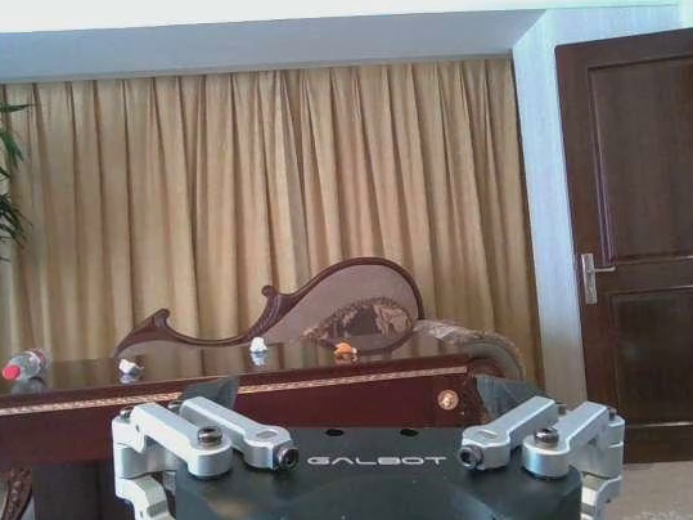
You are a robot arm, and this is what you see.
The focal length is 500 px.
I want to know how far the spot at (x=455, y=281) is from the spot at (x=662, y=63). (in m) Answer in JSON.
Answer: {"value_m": 1.61}
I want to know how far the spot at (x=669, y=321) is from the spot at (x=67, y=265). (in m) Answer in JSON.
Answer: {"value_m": 3.31}
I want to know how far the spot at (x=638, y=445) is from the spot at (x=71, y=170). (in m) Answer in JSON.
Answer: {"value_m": 3.46}
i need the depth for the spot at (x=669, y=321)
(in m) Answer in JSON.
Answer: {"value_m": 2.35}
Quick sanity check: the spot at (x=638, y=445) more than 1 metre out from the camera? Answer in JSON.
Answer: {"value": true}
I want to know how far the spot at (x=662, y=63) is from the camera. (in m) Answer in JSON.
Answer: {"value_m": 2.39}
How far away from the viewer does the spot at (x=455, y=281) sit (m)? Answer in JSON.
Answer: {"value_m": 3.33}
